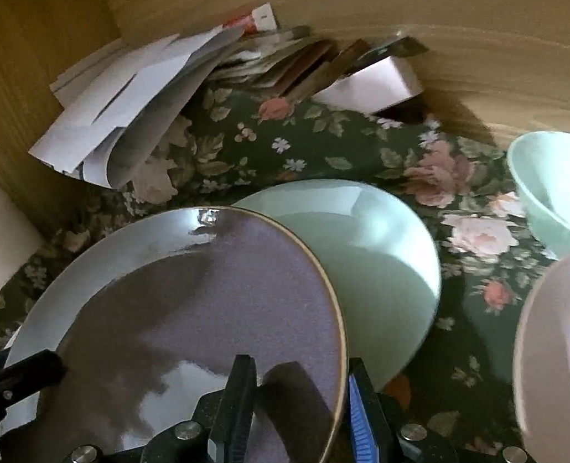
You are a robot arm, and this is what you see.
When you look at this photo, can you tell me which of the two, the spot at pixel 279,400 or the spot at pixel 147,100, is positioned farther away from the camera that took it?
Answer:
spot at pixel 147,100
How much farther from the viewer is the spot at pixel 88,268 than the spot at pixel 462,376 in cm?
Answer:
4.8
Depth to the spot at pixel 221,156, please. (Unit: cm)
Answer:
24.6
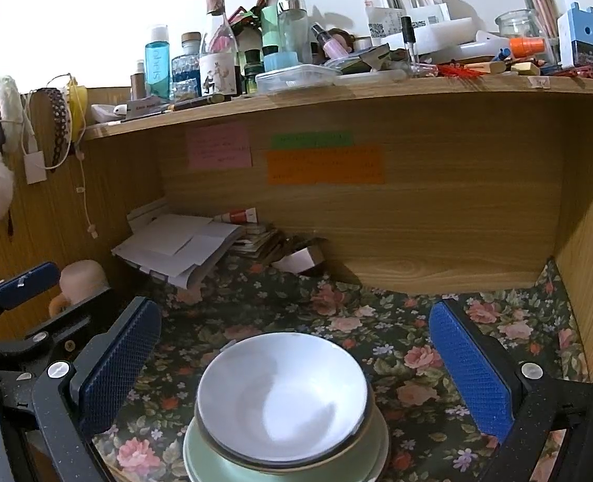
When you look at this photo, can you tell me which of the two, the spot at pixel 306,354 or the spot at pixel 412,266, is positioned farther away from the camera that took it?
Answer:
spot at pixel 412,266
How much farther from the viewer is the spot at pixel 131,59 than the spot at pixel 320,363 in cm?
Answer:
29.1
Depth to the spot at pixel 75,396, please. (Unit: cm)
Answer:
5.9
